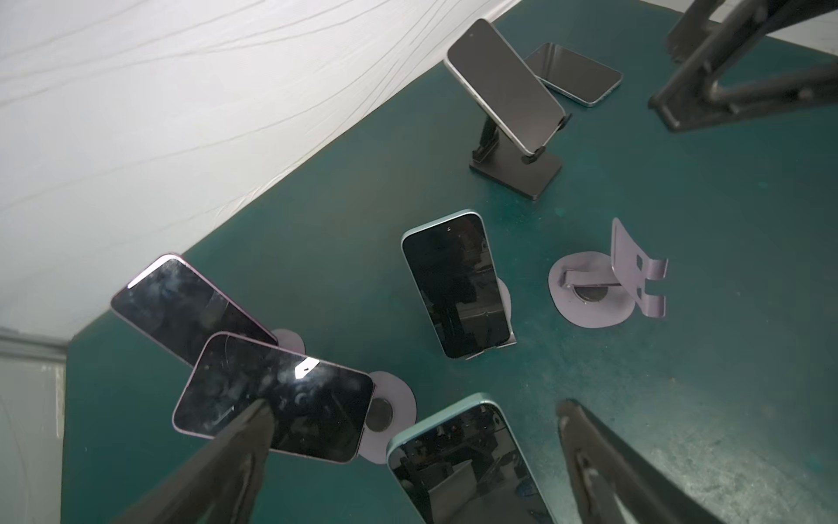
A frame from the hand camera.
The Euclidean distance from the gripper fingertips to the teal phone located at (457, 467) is 0.10 m.
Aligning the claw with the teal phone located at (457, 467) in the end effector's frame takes 0.03 m to the right and 0.09 m down.
